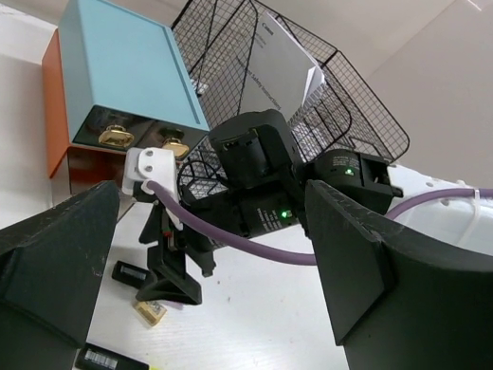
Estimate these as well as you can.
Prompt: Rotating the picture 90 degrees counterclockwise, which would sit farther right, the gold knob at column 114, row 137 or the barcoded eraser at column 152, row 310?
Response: The barcoded eraser.

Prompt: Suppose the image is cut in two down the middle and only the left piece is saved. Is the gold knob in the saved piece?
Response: Yes.

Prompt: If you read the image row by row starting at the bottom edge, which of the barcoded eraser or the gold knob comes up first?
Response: The barcoded eraser.

